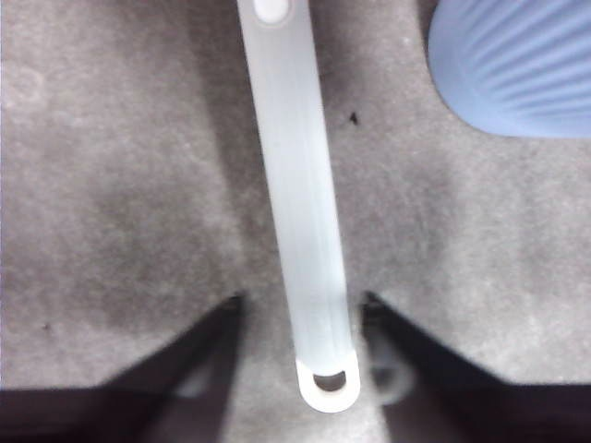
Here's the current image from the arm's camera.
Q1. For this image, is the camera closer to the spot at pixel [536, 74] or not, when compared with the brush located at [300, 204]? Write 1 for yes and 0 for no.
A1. 1

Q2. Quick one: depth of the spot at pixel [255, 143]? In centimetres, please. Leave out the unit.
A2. 13.5

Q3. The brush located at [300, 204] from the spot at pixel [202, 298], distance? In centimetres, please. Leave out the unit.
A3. 4.8

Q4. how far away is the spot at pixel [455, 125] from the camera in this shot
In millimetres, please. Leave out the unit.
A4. 140

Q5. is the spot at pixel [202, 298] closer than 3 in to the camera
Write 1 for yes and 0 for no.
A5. 0

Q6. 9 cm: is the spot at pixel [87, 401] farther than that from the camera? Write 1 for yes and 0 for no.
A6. 0

